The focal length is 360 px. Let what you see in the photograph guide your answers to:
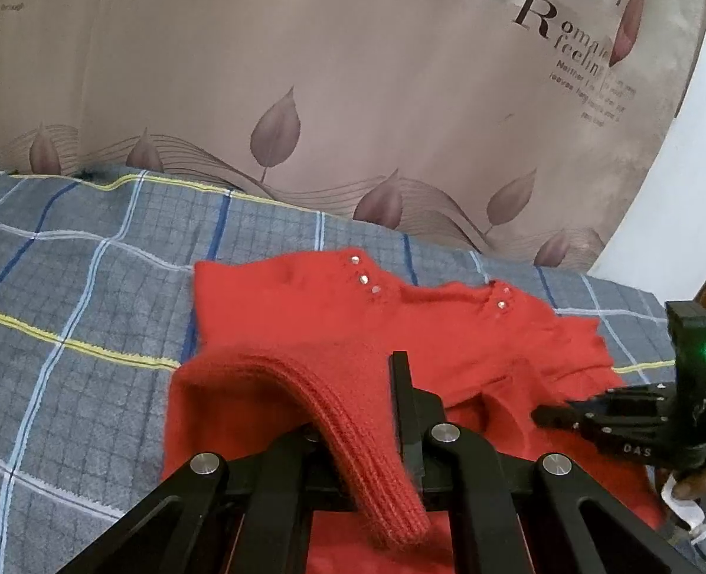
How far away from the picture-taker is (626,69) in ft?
0.975

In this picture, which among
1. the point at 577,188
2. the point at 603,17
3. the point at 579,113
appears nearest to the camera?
the point at 603,17

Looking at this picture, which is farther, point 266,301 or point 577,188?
point 577,188

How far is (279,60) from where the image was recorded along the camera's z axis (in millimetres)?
303

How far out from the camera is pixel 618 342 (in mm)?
409

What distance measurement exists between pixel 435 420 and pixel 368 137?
339 millimetres

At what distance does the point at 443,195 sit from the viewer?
411mm

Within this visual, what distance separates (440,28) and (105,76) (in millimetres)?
353

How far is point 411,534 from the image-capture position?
0.059 metres

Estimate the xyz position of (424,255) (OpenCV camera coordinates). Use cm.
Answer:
(8.4, -3.6, 42.2)

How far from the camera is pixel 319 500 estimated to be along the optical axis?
0.072 m

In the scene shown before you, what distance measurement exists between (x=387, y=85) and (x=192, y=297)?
10.79 inches

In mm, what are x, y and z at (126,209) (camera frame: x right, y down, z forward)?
(-238, -75, 319)

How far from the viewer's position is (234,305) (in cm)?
25.8

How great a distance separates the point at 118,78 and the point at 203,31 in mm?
109

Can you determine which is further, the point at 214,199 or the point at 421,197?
the point at 421,197

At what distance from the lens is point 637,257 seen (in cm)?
51.6

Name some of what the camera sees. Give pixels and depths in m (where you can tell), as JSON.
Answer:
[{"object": "grey checked blanket", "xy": [52, 308]}, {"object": "red sweater", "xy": [318, 332]}, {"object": "beige curtain", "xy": [318, 42], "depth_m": 0.294}]
